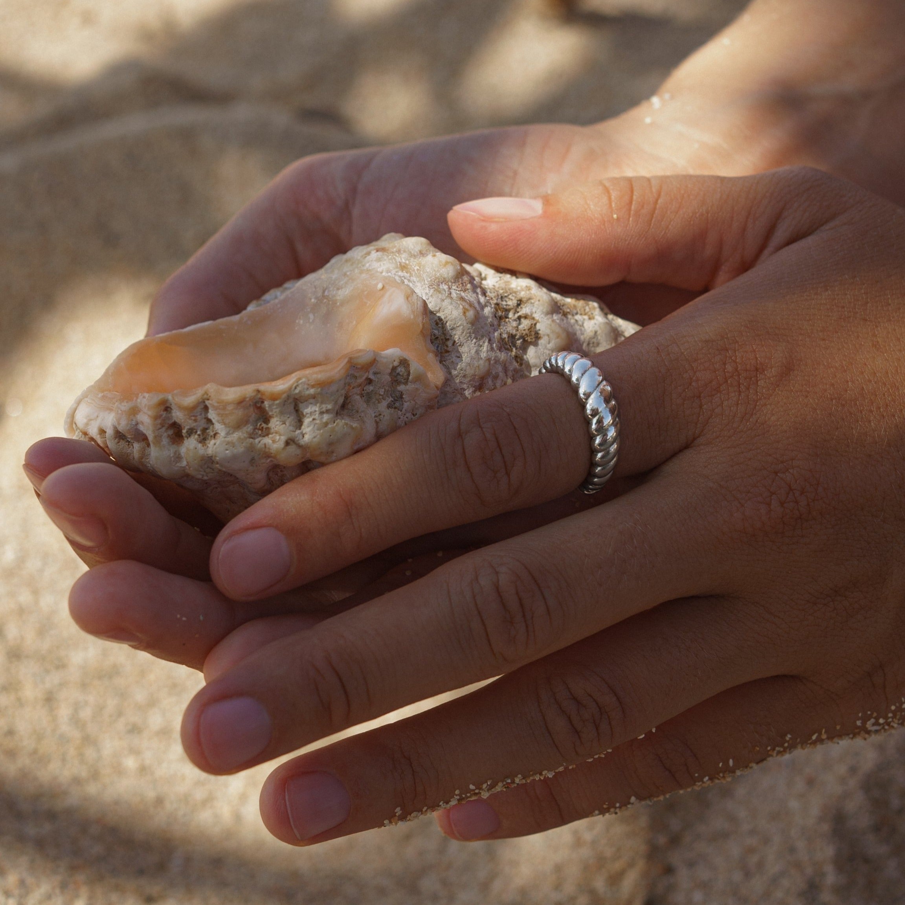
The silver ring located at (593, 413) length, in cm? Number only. 2.1
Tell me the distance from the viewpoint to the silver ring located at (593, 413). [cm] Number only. 20.4
